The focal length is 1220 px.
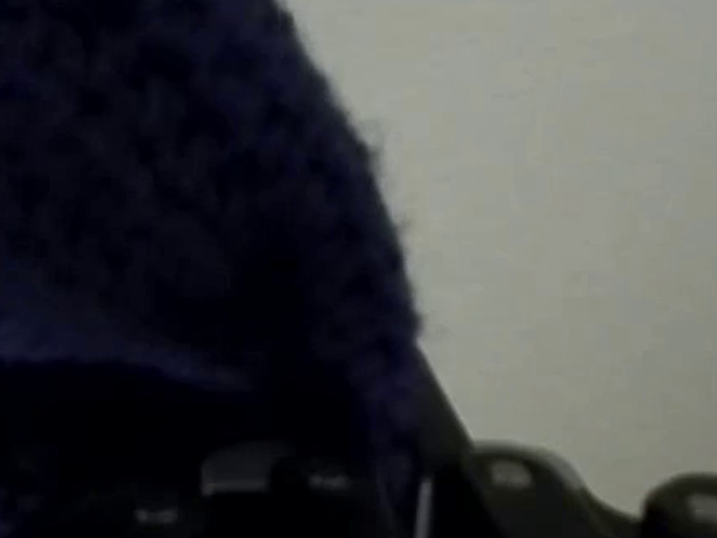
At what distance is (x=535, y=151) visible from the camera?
1.587 feet

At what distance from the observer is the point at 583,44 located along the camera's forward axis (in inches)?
19.18

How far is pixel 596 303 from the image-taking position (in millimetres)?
483

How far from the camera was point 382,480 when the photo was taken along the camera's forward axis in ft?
0.477

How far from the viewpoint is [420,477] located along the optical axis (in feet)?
0.460

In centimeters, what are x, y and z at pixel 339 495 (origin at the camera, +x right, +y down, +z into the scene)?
(-0.2, 2.3, 12.5)

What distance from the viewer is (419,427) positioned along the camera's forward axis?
0.144 meters

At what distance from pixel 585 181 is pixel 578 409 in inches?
3.37

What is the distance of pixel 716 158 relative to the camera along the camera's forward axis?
0.489m

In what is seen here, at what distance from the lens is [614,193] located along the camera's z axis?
0.486 m

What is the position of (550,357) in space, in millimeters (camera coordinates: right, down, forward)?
(70, 34, 481)

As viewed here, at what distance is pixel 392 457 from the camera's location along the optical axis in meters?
0.141

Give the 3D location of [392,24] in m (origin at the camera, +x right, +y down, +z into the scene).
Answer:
(0.011, -0.094, 0.481)
